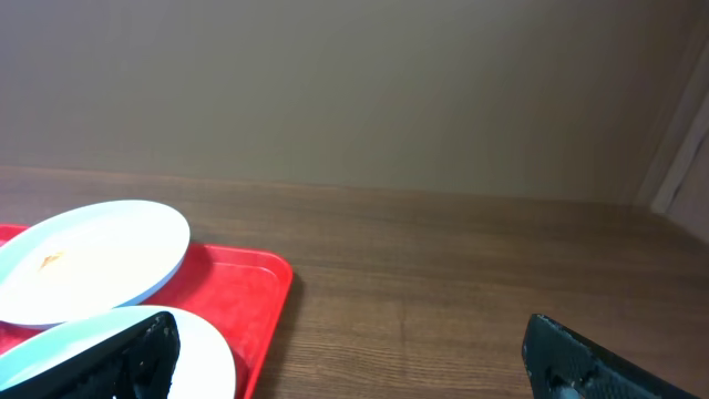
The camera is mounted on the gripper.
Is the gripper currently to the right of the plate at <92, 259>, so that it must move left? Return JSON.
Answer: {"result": true}
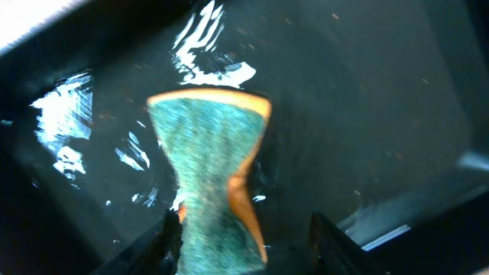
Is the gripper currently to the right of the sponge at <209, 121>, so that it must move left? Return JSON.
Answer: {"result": true}
